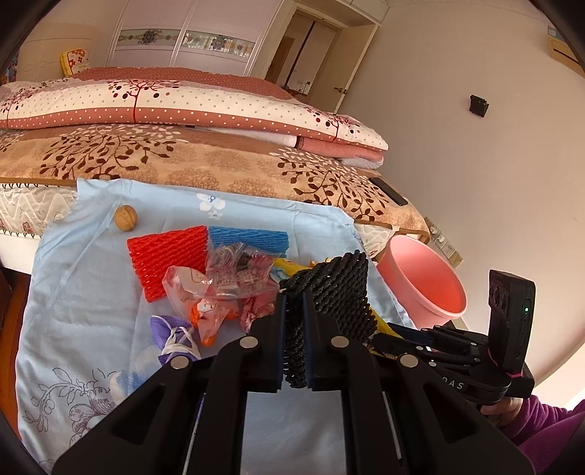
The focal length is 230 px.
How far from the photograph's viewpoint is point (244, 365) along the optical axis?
68mm

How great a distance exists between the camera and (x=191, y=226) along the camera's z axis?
0.30 meters

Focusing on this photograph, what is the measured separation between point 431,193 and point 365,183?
105.2 cm

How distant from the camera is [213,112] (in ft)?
1.66

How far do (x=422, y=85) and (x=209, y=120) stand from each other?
1.85 meters

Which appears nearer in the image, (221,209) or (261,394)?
(261,394)

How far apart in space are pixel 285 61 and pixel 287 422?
380.2cm

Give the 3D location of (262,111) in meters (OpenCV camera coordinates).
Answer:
(-0.086, -0.362, 0.549)

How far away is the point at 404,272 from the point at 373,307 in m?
0.25

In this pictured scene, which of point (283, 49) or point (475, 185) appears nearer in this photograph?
point (475, 185)

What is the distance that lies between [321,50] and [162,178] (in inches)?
144.05

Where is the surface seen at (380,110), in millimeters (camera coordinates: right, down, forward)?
(848, -1273, 1811)

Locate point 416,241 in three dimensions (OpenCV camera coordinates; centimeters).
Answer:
(28.9, 0.0, 47.1)

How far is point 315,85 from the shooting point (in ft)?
9.24

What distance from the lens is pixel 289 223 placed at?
1.281ft

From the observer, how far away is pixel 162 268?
0.20 m

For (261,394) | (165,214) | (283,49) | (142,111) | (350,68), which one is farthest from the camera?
(283,49)

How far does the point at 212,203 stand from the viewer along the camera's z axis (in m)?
0.34

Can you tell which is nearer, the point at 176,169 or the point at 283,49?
the point at 176,169

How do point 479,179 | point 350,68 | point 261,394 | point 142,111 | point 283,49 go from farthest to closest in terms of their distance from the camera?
point 283,49 → point 350,68 → point 479,179 → point 142,111 → point 261,394

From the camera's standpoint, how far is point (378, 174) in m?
0.86

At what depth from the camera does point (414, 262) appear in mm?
494

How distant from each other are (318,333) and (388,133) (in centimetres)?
212.9
